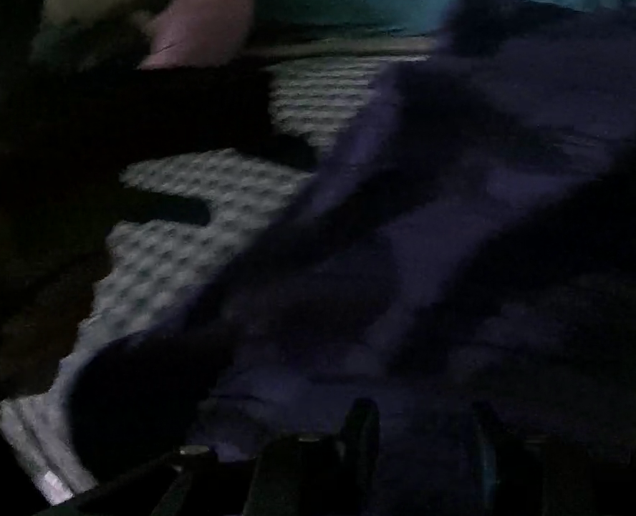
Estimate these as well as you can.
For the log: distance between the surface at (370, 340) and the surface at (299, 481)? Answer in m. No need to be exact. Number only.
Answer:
0.16
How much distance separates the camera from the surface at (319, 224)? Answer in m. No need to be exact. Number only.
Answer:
0.29
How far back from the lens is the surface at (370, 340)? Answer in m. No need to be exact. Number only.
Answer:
0.24
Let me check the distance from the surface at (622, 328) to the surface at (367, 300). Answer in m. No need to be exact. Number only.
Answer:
0.12
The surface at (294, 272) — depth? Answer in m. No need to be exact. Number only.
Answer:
0.28
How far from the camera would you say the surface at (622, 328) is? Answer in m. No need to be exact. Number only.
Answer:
0.21
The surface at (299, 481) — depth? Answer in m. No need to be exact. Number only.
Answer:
0.08
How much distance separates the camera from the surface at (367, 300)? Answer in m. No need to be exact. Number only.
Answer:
0.25
